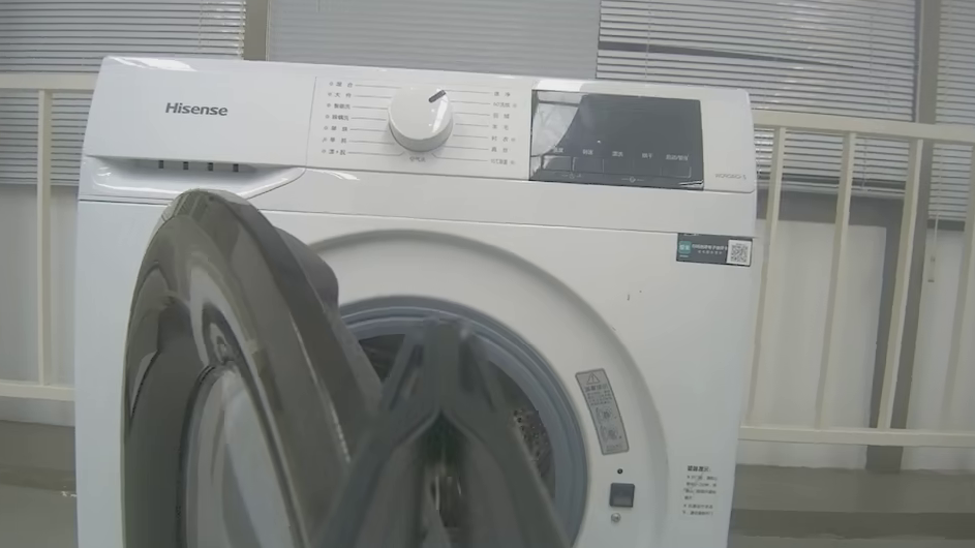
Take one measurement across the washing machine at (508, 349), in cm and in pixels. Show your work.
True span ≈ 58.8 cm
Edges: (74, 340), (748, 354)
Apparent span = √((748 - 74)² + (354 - 340)²) = 674 px
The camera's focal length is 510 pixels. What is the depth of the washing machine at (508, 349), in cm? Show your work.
Distance from the camera = focal length · true span / apparent span = 510 · 58.8 / 674 = 44.5 cm
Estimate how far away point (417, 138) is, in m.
0.434
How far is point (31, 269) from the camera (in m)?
1.117
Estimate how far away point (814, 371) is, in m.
1.244
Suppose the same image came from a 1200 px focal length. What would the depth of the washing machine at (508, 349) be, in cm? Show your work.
Distance from the camera = focal length · true span / apparent span = 1200 · 58.8 / 674 = 104.7 cm
